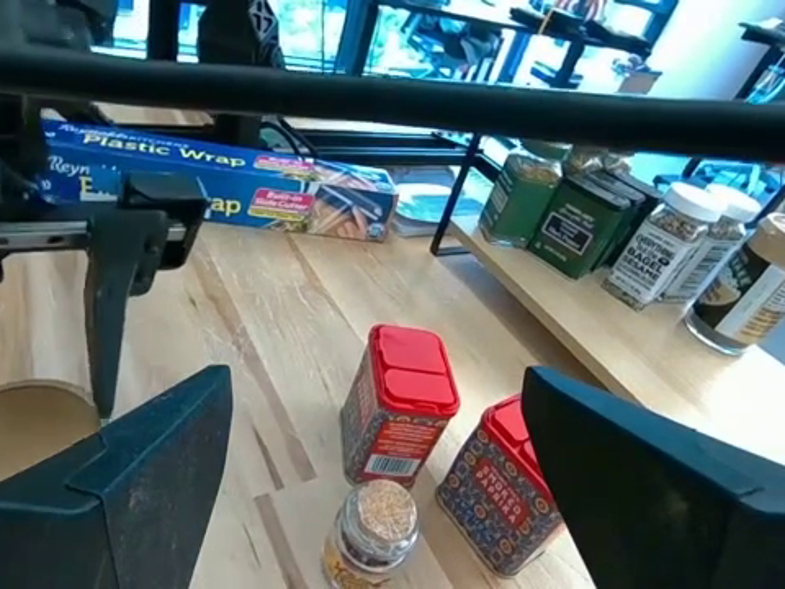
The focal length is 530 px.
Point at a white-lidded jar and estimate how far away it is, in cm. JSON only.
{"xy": [725, 236], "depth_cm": 45.2}
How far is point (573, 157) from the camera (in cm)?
49.5
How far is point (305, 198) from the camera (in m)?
0.516
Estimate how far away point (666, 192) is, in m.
0.447
